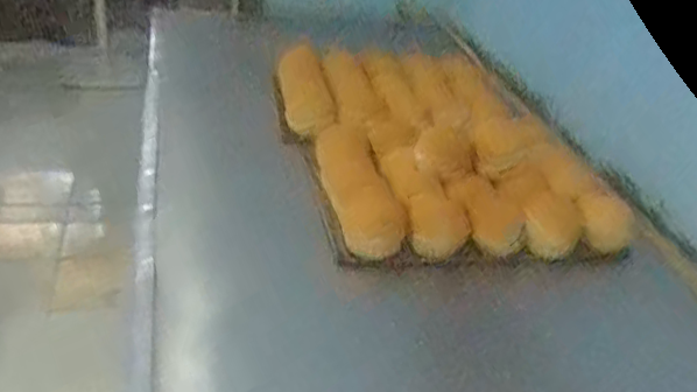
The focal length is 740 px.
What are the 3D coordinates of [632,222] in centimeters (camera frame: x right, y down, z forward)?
(43.7, 4.0, 114.5)

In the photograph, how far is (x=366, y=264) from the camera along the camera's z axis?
3.400 ft

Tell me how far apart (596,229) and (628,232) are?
5.2 centimetres

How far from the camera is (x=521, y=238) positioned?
1.095 metres

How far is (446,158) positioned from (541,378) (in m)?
0.379

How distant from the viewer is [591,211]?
114.1 cm

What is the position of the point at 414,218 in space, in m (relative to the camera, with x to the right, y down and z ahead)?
(0.095, 0.033, 1.072)

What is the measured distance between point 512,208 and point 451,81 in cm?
54.3

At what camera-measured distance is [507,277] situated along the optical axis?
1.065 metres

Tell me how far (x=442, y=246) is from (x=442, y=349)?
0.145 meters

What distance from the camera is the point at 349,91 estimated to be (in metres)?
1.411

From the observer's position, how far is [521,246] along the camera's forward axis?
1.091 metres

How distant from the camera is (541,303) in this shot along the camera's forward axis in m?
1.052

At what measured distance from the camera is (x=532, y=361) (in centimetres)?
100.0

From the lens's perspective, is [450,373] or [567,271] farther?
[567,271]

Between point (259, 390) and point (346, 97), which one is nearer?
point (259, 390)

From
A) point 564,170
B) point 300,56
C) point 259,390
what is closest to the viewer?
point 259,390

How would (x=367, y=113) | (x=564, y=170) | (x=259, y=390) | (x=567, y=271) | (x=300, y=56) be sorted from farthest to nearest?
(x=300, y=56) > (x=367, y=113) > (x=564, y=170) > (x=567, y=271) > (x=259, y=390)

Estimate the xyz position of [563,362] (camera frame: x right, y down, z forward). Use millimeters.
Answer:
(289, 224, 1000)

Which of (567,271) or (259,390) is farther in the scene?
(567,271)

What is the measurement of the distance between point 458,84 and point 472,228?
1.860ft

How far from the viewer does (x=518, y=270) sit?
1074mm

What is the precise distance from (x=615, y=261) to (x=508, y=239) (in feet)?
0.539
